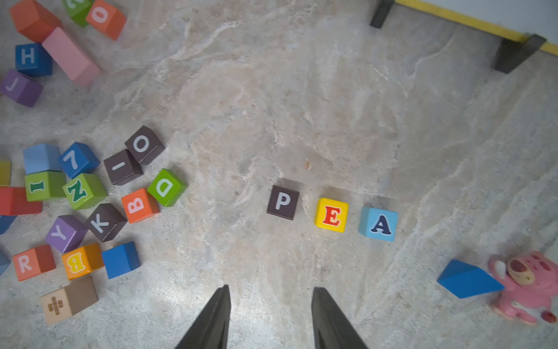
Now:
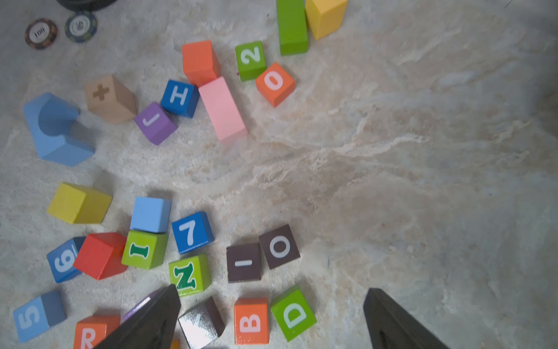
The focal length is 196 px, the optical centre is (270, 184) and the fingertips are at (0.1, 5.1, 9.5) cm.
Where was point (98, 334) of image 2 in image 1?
[30, 257]
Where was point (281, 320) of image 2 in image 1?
[156, 194]
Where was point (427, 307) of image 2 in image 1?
[265, 149]
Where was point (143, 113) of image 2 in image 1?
[5, 83]
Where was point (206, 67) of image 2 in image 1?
[34, 19]
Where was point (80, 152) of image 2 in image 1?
out of view
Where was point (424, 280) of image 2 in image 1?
[259, 131]
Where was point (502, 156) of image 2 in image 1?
[297, 14]
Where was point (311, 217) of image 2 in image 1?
[167, 117]
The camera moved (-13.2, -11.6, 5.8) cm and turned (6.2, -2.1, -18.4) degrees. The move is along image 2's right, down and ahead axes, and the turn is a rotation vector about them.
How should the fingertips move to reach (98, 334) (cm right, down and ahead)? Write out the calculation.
Match in image 1: (30, 257)
Lens distortion: small
With the camera's turn undone = (30, 257) rotated by (-6.2, 2.1, 18.4) degrees = (28, 199)
Parallax in y = 199 - 334 = -135 px
Pixels from centre = 199 - 184 = 15 px
Depth = (focal length · move down - pixels from centre · move ahead) / parallax = (196 · (-11.6) - 15 · 5.8) / (-135) = (-2273.6 - 87) / (-135) = -2360.6 / (-135) = 17.5 cm
Right of the camera ≈ -15.5 cm
Down from the camera ≈ 12.5 cm
Offset = (right, down, depth) - fingertips = (-15.5, 12.5, 17.5) - (0.1, 5.1, 9.5) = (-15.6, 7.4, 8.0) cm
Would the fingertips close on that exact spot? no
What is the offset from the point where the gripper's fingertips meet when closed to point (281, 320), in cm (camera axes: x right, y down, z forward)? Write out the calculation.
Match in image 1: (156, 194)
Lens distortion: small
With the camera's turn undone = (156, 194) rotated by (-6.2, 2.1, 18.4) degrees = (164, 180)
Parallax in y = 180 - 320 = -140 px
Pixels from centre = 180 - 184 = -4 px
Depth = (focal length · move down - pixels from centre · move ahead) / parallax = (196 · (-11.6) - (-4) · 5.8) / (-140) = (-2273.6 - (-23.2)) / (-140) = -2250.4 / (-140) = 16.1 cm
Right of the camera ≈ 0.9 cm
Down from the camera ≈ 10.4 cm
Offset = (right, down, depth) - fingertips = (0.9, 10.4, 16.1) - (0.1, 5.1, 9.5) = (0.8, 5.3, 6.6) cm
Would the fingertips close on that exact spot? no
